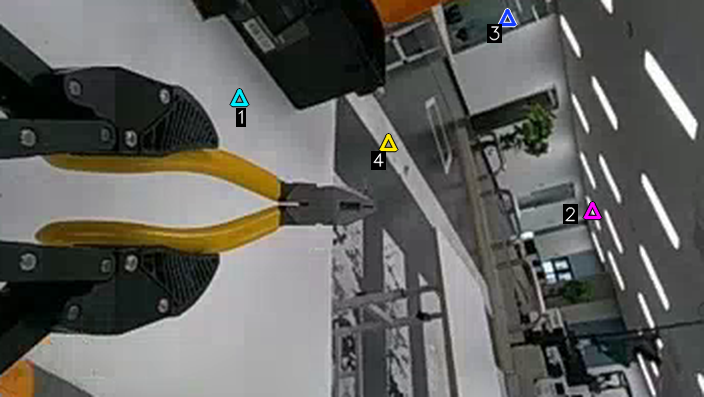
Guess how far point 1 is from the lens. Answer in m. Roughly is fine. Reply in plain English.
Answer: The distance from the camera to point 1 is 0.6 m.
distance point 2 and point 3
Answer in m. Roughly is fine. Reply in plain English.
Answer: Point 2 and point 3 are 5.6 m apart.
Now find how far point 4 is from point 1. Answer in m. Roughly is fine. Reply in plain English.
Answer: In the real scene, point 1 and point 4 are separated by 3.4 m, point to point.
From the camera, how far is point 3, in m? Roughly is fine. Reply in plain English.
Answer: Point 3 is at a depth of 8.0 m.
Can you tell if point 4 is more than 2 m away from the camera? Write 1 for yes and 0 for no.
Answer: 1
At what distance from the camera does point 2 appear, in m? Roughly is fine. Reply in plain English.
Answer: The depth at point 2 is 10.8 m.
